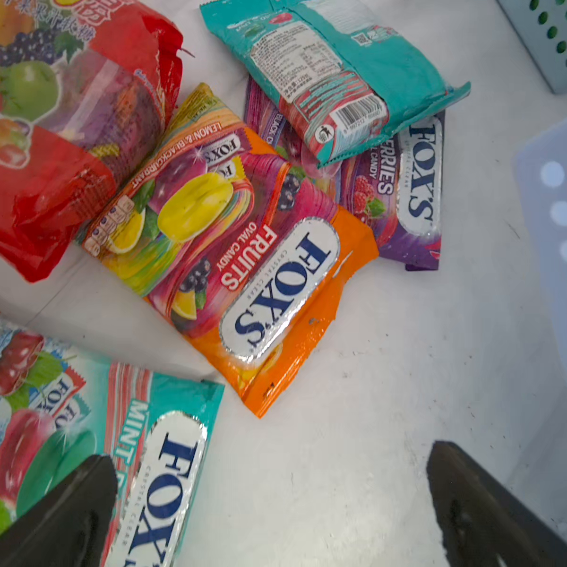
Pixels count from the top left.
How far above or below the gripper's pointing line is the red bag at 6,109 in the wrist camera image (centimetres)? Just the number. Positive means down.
-8.9
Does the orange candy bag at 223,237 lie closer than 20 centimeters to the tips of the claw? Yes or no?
yes
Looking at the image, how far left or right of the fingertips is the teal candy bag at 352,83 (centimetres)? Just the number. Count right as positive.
6.0
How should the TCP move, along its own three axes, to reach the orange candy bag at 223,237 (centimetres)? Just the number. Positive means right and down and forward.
-1.5, -2.8, 11.2
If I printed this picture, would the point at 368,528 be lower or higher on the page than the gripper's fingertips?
lower
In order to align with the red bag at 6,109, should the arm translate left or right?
left
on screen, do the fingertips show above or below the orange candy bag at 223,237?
below
